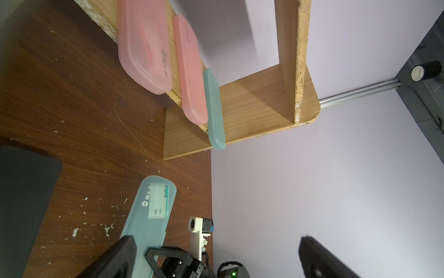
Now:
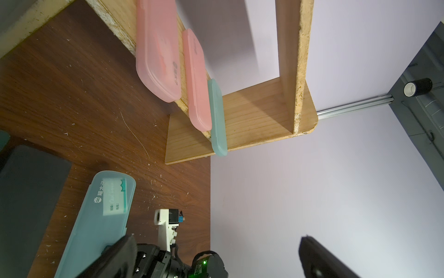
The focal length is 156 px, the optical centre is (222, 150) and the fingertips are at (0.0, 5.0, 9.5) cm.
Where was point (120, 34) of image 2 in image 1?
[98, 19]
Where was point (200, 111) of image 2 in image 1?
[194, 103]
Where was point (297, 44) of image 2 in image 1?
[296, 23]
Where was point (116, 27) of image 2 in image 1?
[94, 11]
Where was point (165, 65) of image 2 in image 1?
[152, 54]
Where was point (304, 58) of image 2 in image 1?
[304, 40]
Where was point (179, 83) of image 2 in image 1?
[169, 73]
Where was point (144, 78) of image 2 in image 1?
[128, 68]
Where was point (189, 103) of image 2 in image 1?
[183, 95]
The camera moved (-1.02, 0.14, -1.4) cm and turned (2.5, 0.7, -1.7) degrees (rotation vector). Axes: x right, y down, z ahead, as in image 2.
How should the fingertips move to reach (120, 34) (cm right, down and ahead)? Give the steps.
Same point in image 1: (98, 19)
Lens distortion: small
With the camera's turn undone = (98, 19) rotated by (-2.5, -0.7, 1.7) degrees = (103, 26)
Parallax in x = 103 - 120 = -17 px
Pixels from centre = 103 - 222 = -119 px
Depth = (focal length · move right - pixels from centre · move ahead) / parallax = (156 · (-1.02) - (-119) · (-1.4)) / (-17) = (-159.12 - 166.6) / (-17) = -325.72 / (-17) = 19.2 cm
Right of the camera ≈ -12.6 cm
Down from the camera ≈ -13.4 cm
From the fingertips = (right, down, depth) - fingertips = (-12.6, -13.4, 19.2) - (0.0, 5.0, 9.5) = (-12.6, -18.4, 9.7) cm
Between the fingers? no
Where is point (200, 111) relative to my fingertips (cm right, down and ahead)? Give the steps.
Same point in image 1: (194, 103)
Lens distortion: small
With the camera's turn undone = (194, 103) rotated by (-2.5, -0.7, 1.7) degrees = (194, 109)
Parallax in x = 194 - 200 = -6 px, too small to triangulate
Depth by eye ≈ 32.1 cm
Right of the camera ≈ -4.5 cm
Down from the camera ≈ -7.6 cm
From the fingertips = (right, down, depth) - fingertips = (-4.5, -7.6, 32.1) - (0.0, 5.0, 9.5) = (-4.5, -12.6, 22.6) cm
Between the fingers? no
